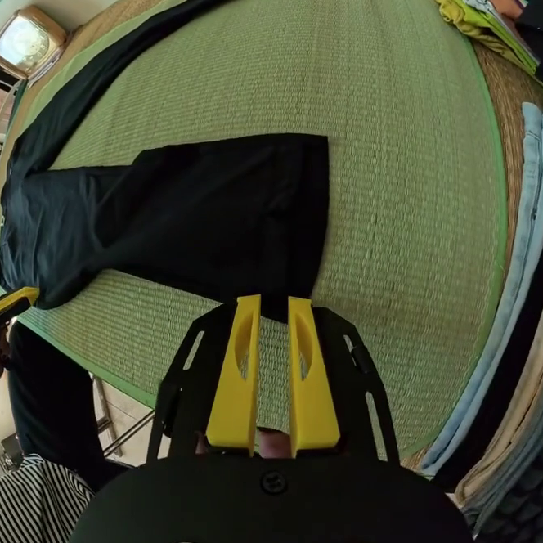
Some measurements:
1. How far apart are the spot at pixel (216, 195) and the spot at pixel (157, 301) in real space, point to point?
About 0.109 m
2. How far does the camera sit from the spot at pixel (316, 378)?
About 0.073 m
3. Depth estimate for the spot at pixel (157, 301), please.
About 0.197 m
